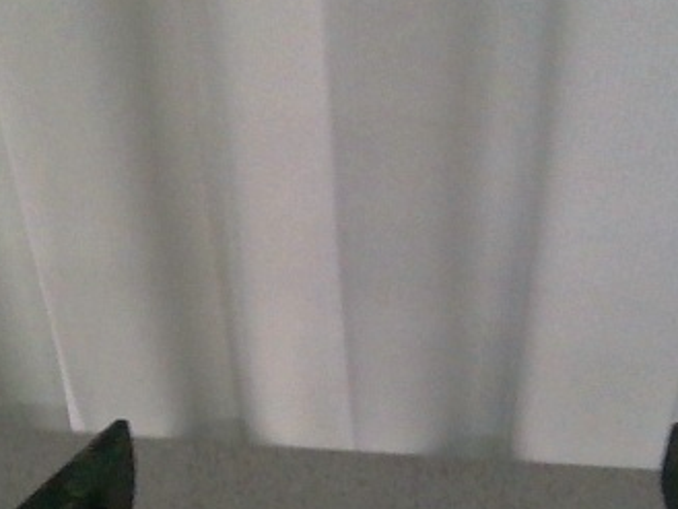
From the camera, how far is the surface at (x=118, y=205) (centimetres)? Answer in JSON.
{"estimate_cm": 52.0}
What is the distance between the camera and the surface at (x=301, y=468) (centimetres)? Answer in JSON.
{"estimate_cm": 59.8}
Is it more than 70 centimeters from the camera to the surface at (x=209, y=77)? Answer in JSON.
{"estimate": false}
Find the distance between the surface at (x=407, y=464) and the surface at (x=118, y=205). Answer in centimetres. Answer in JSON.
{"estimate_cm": 27.6}
